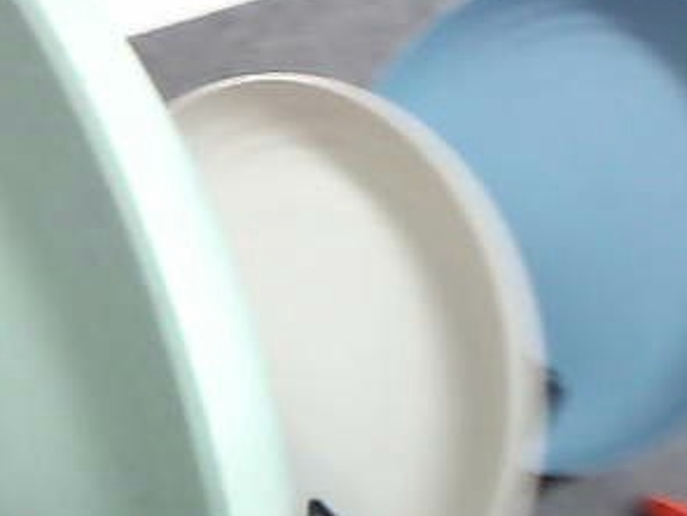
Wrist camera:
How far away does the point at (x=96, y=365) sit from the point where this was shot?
About 15.3 cm from the camera.
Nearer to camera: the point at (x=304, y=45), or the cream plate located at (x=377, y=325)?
It's the cream plate located at (x=377, y=325).
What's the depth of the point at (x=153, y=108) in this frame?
Estimated at 10.1 cm.
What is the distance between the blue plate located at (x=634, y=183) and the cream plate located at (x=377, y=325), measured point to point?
It comes to 14.8 cm.
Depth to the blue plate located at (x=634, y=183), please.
42.7 cm, roughly.
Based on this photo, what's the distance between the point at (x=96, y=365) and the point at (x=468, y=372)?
Roughly 17.0 cm.
